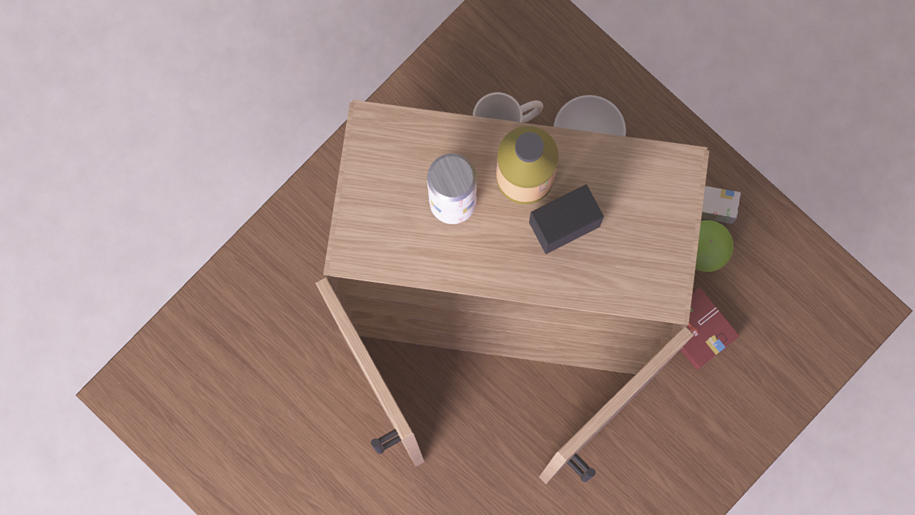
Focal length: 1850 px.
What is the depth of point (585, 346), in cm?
248.4
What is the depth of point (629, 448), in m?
2.599
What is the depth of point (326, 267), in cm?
209.4
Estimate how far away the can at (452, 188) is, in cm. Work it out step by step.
Physical size ~ 5.1 cm
Opposite edges: (428, 188), (476, 188)
Size in pixels = 476 - 428 = 48 px
Distance = focal length * physical size / size in pixels = 1850 * 5.1 / 48 = 196.6 cm
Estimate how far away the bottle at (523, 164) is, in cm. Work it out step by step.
Physical size ~ 6.3 cm
Opposite edges: (497, 159), (555, 170)
Size in pixels = sqrt((555 - 497)**2 + (170 - 159)**2) = 59 px
Distance = focal length * physical size / size in pixels = 1850 * 6.3 / 59 = 197.5 cm
